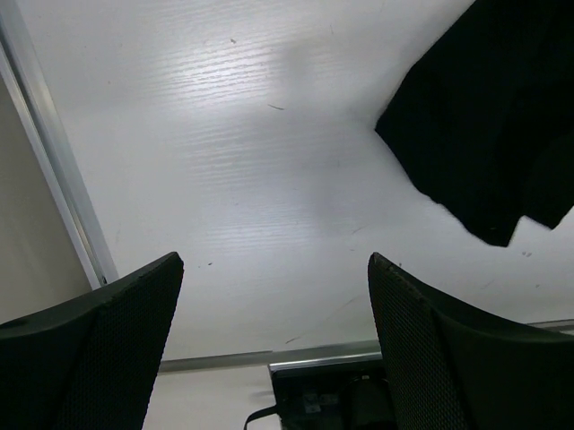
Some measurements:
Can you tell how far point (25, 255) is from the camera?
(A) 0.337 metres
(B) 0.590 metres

(A)

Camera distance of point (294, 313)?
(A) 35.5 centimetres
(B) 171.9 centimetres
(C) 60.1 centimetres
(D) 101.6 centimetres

(A)

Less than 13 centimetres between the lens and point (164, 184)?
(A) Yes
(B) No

(B)

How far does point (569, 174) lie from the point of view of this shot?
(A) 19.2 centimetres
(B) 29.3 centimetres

(B)

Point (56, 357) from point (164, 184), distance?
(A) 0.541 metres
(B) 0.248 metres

(B)

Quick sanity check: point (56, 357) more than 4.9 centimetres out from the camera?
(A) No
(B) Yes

(B)

